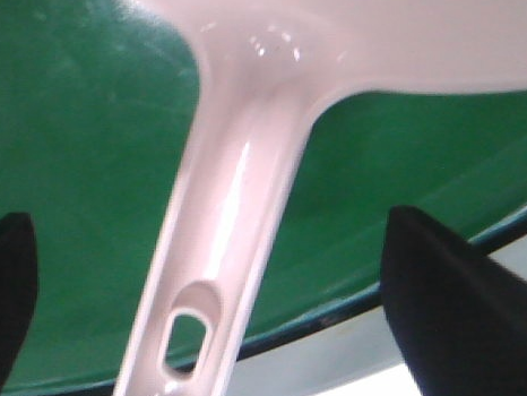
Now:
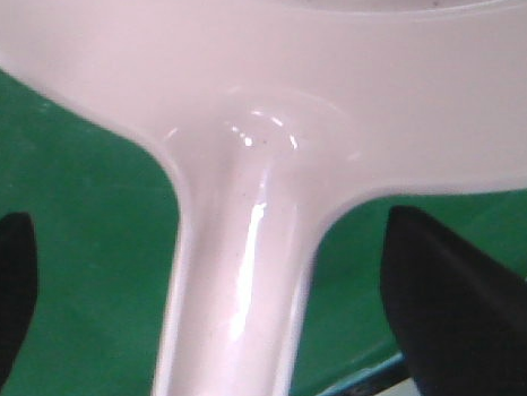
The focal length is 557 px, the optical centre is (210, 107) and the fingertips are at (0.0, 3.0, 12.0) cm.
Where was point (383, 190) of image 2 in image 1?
[365, 86]
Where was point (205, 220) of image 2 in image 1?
[220, 111]
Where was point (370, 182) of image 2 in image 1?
[354, 79]
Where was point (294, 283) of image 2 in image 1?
[282, 170]
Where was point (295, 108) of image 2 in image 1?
[302, 26]
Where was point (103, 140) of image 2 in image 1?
[132, 57]
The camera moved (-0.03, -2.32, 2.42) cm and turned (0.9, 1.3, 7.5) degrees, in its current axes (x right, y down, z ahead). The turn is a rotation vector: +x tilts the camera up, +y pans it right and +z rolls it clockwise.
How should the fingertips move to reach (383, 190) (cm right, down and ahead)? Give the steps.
In image 1: (365, 86)
Lens distortion: small
With the camera's turn undone = (365, 86) rotated by (-0.9, -1.3, -7.5) degrees = (348, 76)
Disparity in y = 76 − 190 = -114 px
Pixels from centre = 76 − 107 = -31 px
Depth = (focal length × move down − pixels from centre × move ahead) / disparity = (557 × (-2.32) − (-31) × 2.42) / (-114) = (-1292.24 − (-75.02)) / (-114) = -1217.22 / (-114) = 10.7 cm
Right of the camera = (x − centre x) × depth / focal length = (383 − 210) × 10.7 / 557 = 3.3 cm
Down from the camera = (y − centre y) × depth / focal length = (190 − 107) × 10.7 / 557 = 1.6 cm
From the fingertips = (right, down, depth) − fingertips = (3.3, 1.6, 10.7) − (0.0, 3.0, 12.0) = (3.3, -1.4, -1.3) cm
Between the fingers? no
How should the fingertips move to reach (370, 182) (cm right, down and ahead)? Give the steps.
In image 1: (354, 79)
Lens distortion: small
With the camera's turn undone = (354, 79) rotated by (-0.9, -1.3, -7.5) degrees = (336, 70)
Disparity in y = 70 − 182 = -112 px
Pixels from centre = 70 − 107 = -37 px
Depth = (focal length × move down − pixels from centre × move ahead) / disparity = (557 × (-2.32) − (-37) × 2.42) / (-112) = (-1292.24 − (-89.54)) / (-112) = -1202.7 / (-112) = 10.7 cm
Right of the camera = (x − centre x) × depth / focal length = (370 − 210) × 10.7 / 557 = 3.1 cm
Down from the camera = (y − centre y) × depth / focal length = (182 − 107) × 10.7 / 557 = 1.4 cm
From the fingertips = (right, down, depth) − fingertips = (3.1, 1.4, 10.7) − (0.0, 3.0, 12.0) = (3.1, -1.6, -1.3) cm
Between the fingers? no
